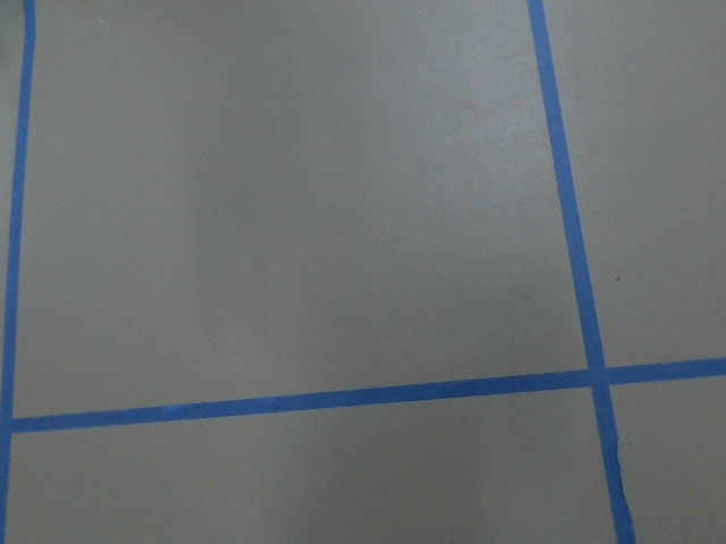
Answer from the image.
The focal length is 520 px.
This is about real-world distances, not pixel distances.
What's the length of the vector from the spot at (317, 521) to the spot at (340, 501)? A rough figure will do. 2 centimetres
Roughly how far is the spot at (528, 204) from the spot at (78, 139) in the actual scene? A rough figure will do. 34 centimetres
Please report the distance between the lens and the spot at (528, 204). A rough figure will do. 34 centimetres
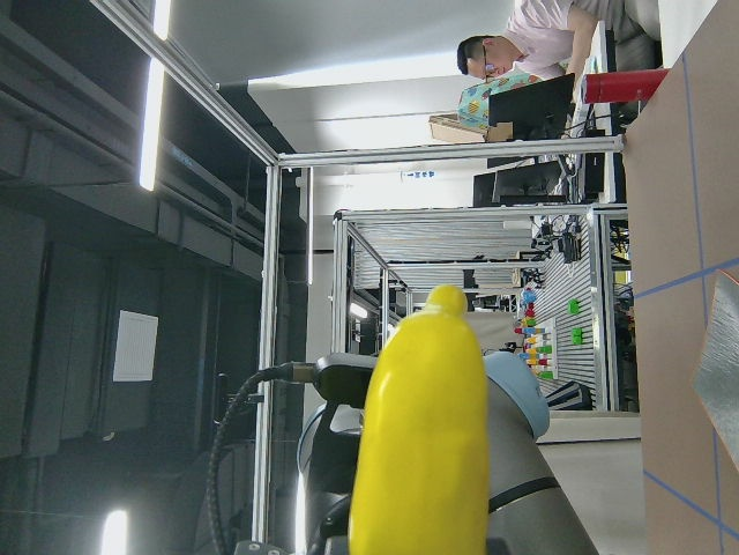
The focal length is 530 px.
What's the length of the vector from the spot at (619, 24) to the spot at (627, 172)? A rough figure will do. 123 centimetres
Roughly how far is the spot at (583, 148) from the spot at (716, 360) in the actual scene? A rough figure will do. 74 centimetres
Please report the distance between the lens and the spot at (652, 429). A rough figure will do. 115 centimetres
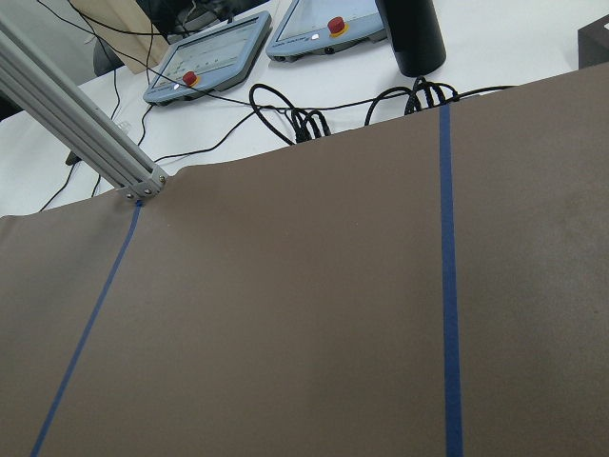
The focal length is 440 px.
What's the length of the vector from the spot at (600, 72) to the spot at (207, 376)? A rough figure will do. 43 centimetres
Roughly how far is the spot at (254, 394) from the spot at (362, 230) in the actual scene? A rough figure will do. 17 centimetres
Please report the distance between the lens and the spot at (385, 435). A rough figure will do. 29 centimetres
